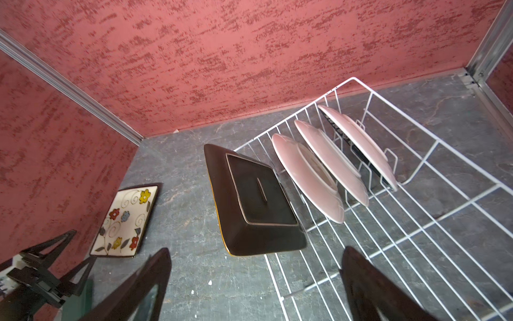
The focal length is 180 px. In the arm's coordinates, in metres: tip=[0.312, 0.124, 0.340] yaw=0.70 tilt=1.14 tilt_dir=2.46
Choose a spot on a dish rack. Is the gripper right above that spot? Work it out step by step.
Dish rack: at (417, 249)
Spot straight below the gripper: (319, 286)
Error right in the image ~ 0.174 m
Error up in the image ~ 0.045 m
Image right, in the arm's axes = (cos(yaw), sin(yaw)) = (cos(0.70), sin(0.70)) = (0.765, 0.644)
Image up, in the arm's axes = (-sin(yaw), cos(yaw)) = (-0.644, 0.765)
Move = error right * image right + error up * image up = 0.174 * (0.765, 0.644) + 0.045 * (-0.644, 0.765) = (0.104, 0.146) m
Target = tip + move = (0.312, 0.124) + (0.104, 0.146) = (0.416, 0.270) m
Length of the move = sqrt(0.104**2 + 0.146**2) = 0.179 m
Lined up (within 0.02 m)? 0.179 >= 0.02, so no
